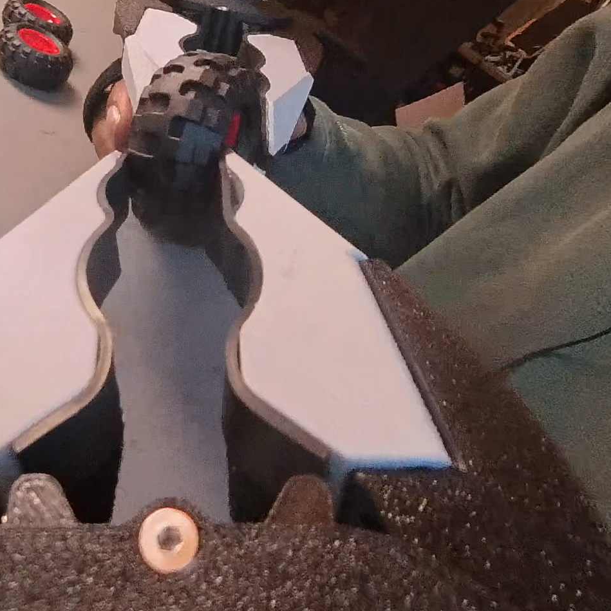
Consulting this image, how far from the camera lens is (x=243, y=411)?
0.07m

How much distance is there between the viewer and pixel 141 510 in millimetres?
209

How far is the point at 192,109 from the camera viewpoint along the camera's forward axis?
0.12 metres

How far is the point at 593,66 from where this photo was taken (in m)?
0.37

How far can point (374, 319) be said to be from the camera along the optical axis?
0.09 meters

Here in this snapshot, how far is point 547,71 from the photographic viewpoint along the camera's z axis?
396 mm
